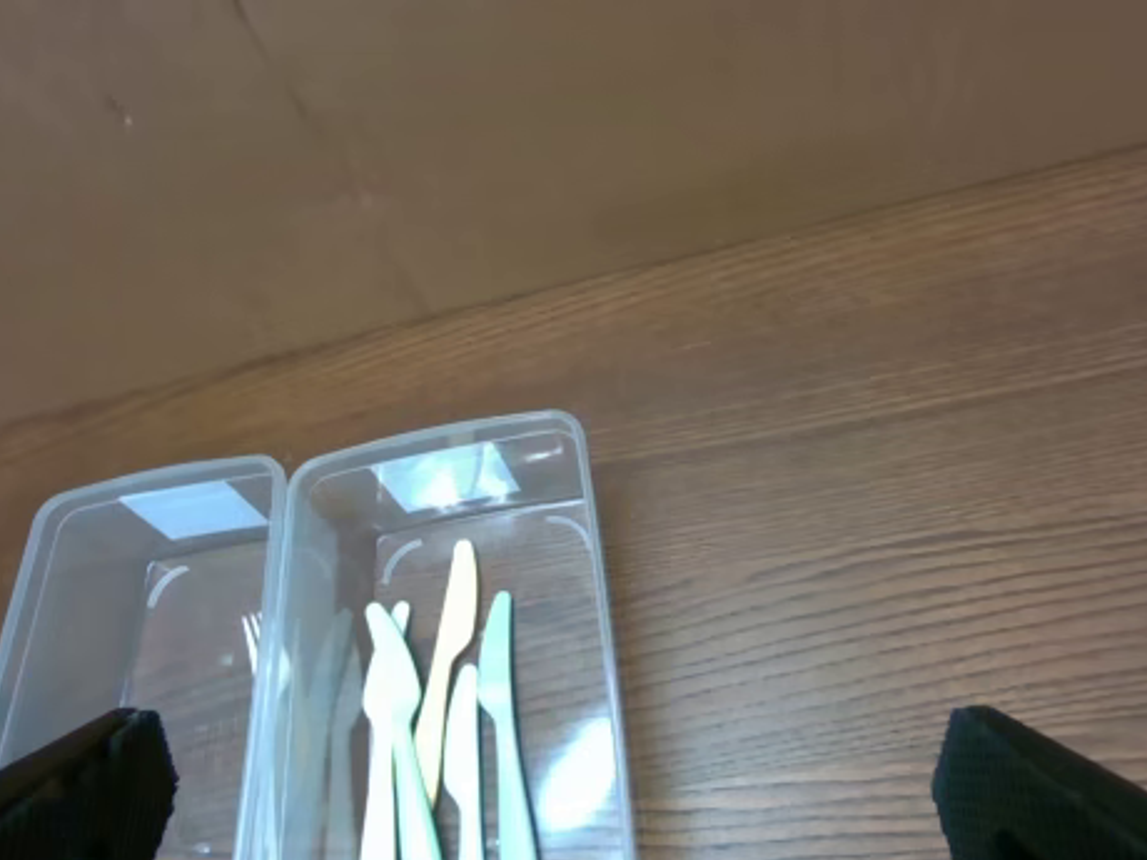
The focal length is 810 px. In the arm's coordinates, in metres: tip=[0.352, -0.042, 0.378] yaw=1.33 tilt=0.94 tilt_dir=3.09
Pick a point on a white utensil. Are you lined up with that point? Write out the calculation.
White utensil: pixel (514, 826)
Where the gripper would land if it went straight down: (722, 848)
Gap right in the picture ≈ -0.113 m
Gap up in the picture ≈ 0.011 m
Picture right, in the arm's axes = (cos(yaw), sin(yaw)) = (cos(1.33), sin(1.33)) = (0.238, 0.971)
Picture up, in the arm's axes = (-sin(yaw), cos(yaw)) = (-0.971, 0.238)
Move = gap right × picture right + gap up × picture up = -0.113 × (0.238, 0.971) + 0.011 × (-0.971, 0.238) = (-0.038, -0.107) m
Goal = tip + move = (0.352, -0.042) + (-0.038, -0.107) = (0.314, -0.149) m
Distance to move = √((-0.038)² + (-0.107)²) = 0.114 m
Lined up (within 0.02 m)? 0.114 ≥ 0.02, so no
